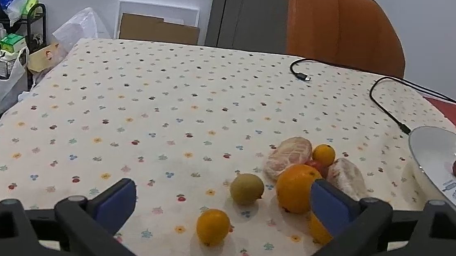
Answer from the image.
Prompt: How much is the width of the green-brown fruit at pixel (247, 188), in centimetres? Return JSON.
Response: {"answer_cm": 2.7}

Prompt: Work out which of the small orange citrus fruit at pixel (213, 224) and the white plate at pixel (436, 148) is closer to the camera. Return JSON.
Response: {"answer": "small orange citrus fruit"}

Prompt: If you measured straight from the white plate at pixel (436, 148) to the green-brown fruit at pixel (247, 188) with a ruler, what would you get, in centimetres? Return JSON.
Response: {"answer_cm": 29.6}

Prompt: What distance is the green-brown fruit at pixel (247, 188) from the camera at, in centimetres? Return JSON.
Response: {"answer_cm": 23.3}

